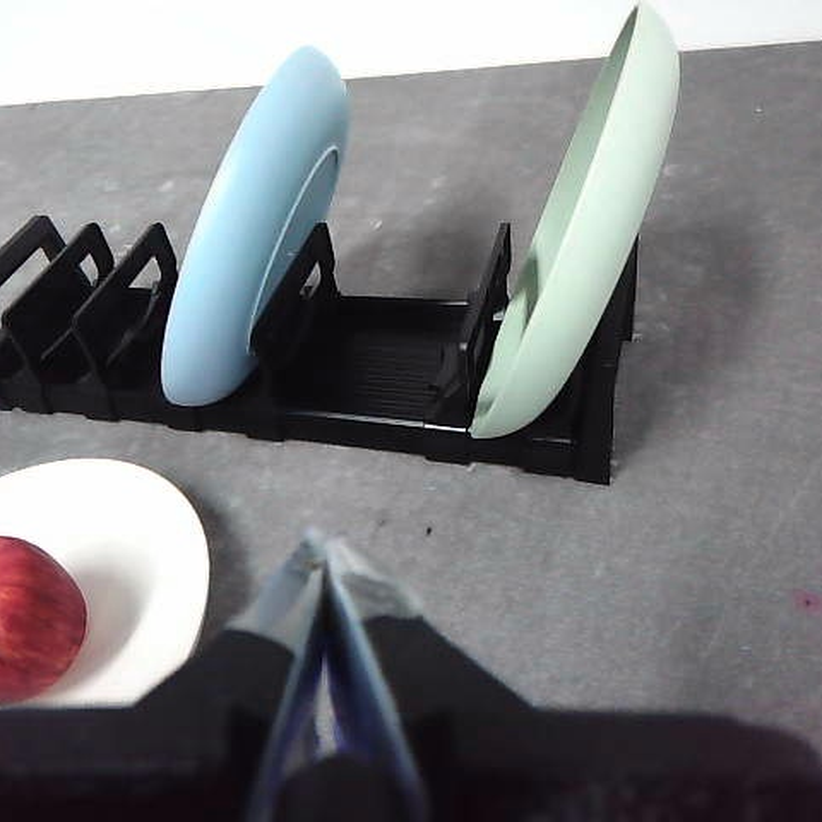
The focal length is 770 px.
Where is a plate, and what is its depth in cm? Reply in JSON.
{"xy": [273, 187], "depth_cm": 33.0}
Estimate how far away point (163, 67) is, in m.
0.858
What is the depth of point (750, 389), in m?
0.393
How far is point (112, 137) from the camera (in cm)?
82.3
